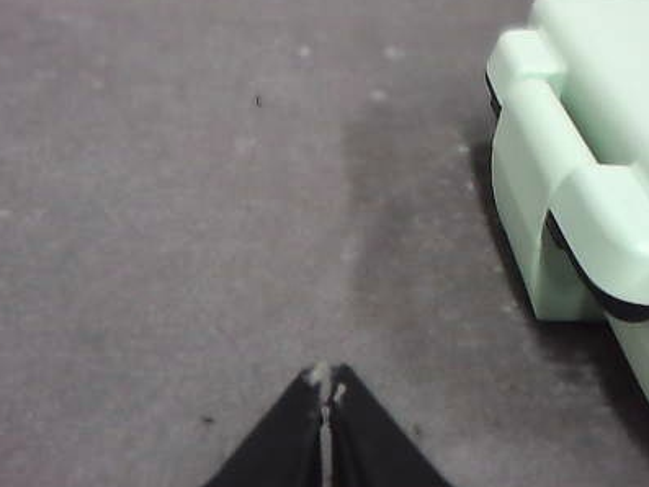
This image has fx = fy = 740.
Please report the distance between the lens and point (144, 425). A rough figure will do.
0.25 meters.

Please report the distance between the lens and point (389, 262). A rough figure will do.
0.33 meters.

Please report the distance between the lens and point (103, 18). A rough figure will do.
0.55 meters.

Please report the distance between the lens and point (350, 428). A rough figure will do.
0.10 meters.

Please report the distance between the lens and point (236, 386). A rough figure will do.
0.27 meters.

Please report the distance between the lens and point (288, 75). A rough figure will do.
0.48 meters.

